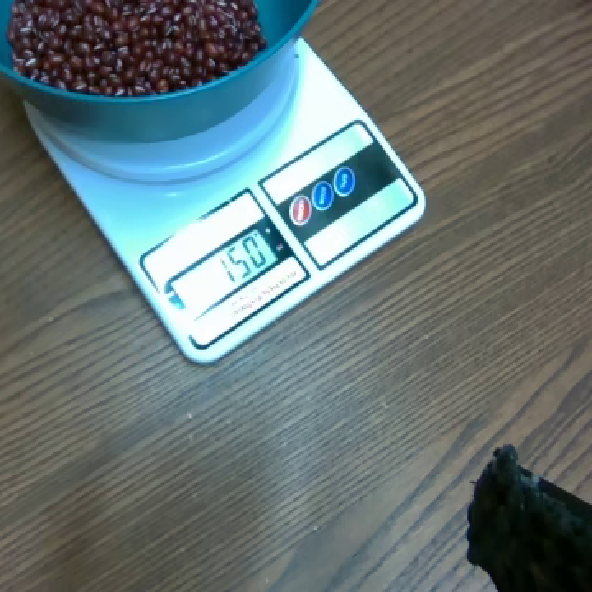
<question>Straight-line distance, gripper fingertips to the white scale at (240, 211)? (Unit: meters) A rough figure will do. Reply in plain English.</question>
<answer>Measured at the fingertips, my distance to the white scale at (240, 211) is 0.19m.</answer>
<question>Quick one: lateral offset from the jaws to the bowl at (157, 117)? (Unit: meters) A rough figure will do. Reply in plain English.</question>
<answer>The left/right displacement of the bowl at (157, 117) relative to the tool tip is 0.03m left.</answer>
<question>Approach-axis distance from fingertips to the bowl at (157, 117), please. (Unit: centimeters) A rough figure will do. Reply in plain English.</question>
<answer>Looking down the gripper's axis, the fingertips are behind the bowl at (157, 117) by 16cm.</answer>
